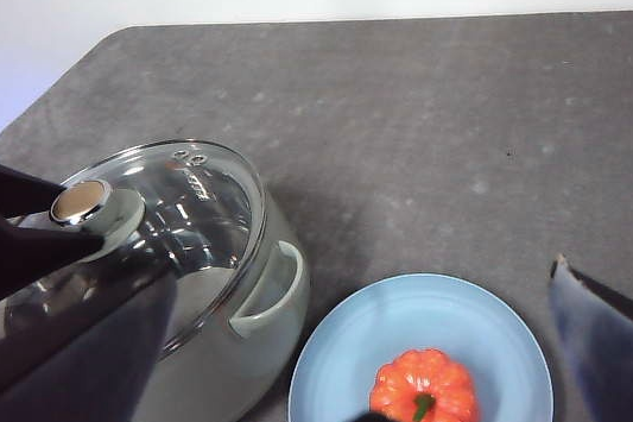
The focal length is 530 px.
How far must I translate sideways so my jaws align with the pumpkin at [424, 401]?
(1) right by 41 mm
(2) left by 41 mm
(1)
Can you confirm the blue plate at [497, 334] lies to the right of the end effector?
(1) Yes
(2) No
(1)
The blue plate at [497, 334]: how far in front of the fingers, along the direction the hand points?
(1) 44 mm
(2) 78 mm
(3) 138 mm
(4) 245 mm
(4)
How much more forward travel do the fingers need to be level with the pumpkin at [424, 401]?
(1) 325 mm
(2) 631 mm
(3) 168 mm
(4) 1225 mm
(3)
Figure out if the end effector must move up or down in its own image frame to point at the blue plate at [497, 334].
(1) up
(2) down
(2)
Going by the picture from the wrist, should the gripper shift up or shift down to point at the pumpkin at [424, 401]?
(1) down
(2) up
(1)
